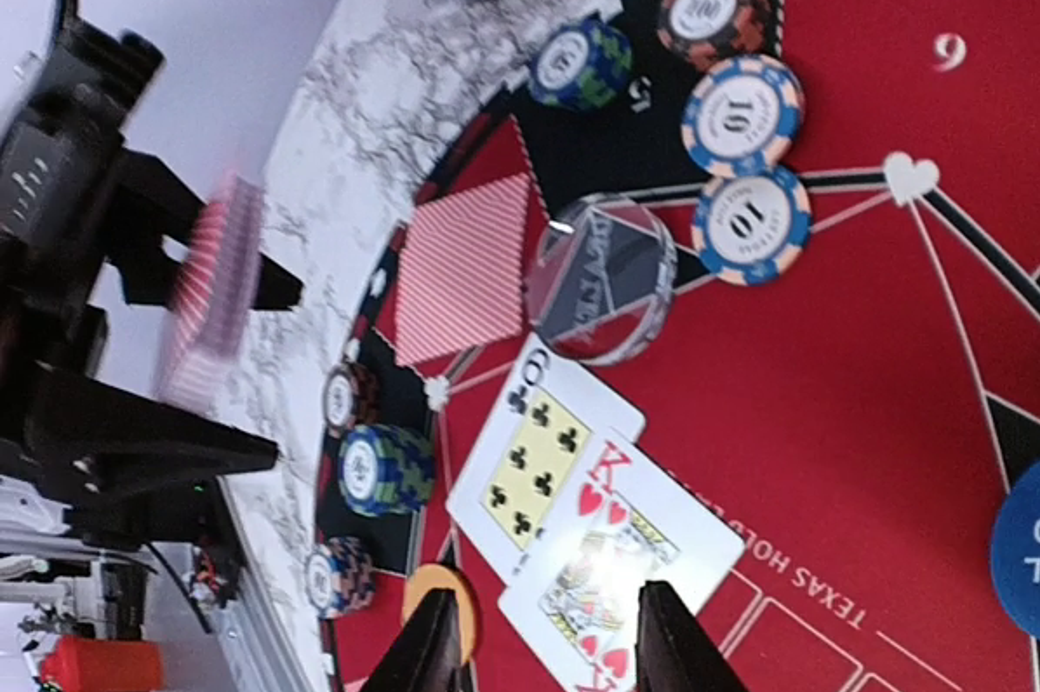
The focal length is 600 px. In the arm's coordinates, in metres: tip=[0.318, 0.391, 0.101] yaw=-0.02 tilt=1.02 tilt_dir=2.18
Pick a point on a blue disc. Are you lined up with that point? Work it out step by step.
Blue disc: at (752, 219)
Where the gripper would land if lowered vertically: (756, 558)
Gap right in the picture ≈ 0.010 m
Gap up in the picture ≈ 0.100 m
Picture right, in the arm's axes = (cos(yaw), sin(yaw)) = (cos(-0.02), sin(-0.02)) = (1.000, -0.020)
Picture up, in the arm's axes = (-sin(yaw), cos(yaw)) = (0.020, 1.000)
Move = gap right × picture right + gap up × picture up = 0.010 × (1.000, -0.020) + 0.100 × (0.020, 1.000) = (0.012, 0.100) m
Goal = tip + move = (0.318, 0.391) + (0.012, 0.100) = (0.330, 0.491) m
Length of the move = √(0.012² + 0.100²) = 0.101 m
Lined up (within 0.02 m)? 0.101 ≥ 0.02, so no
